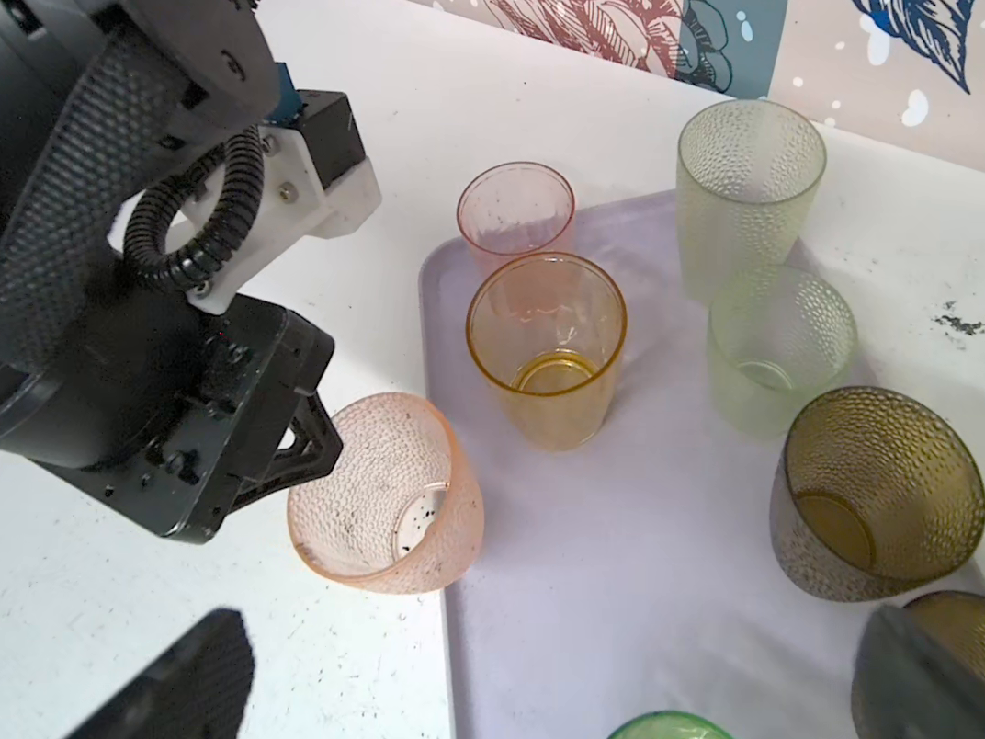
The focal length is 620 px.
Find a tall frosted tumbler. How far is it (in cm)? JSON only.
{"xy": [751, 148], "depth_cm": 38.8}
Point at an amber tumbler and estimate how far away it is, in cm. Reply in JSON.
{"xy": [879, 496], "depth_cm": 31.8}
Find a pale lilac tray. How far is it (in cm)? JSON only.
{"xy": [622, 608], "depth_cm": 32.5}
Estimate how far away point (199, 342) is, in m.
0.191
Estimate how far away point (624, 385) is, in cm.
39.8
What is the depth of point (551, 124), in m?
0.545
